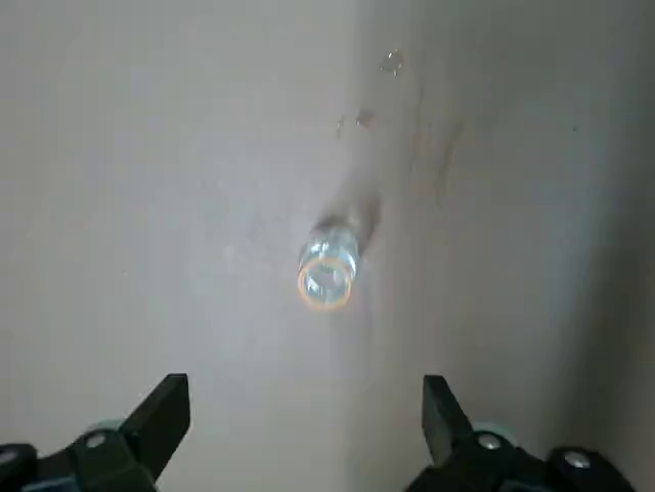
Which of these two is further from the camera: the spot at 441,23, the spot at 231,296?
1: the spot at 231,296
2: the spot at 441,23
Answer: 1
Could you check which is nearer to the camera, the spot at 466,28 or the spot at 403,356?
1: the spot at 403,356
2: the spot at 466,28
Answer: 2
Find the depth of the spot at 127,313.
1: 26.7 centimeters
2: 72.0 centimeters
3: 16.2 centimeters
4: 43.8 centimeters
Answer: 4
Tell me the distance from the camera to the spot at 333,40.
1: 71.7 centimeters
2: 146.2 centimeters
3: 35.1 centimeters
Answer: 3
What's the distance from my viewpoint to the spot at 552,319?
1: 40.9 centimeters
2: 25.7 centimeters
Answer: 1
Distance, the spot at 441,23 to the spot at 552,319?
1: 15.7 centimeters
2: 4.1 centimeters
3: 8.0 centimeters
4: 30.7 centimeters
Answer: 4
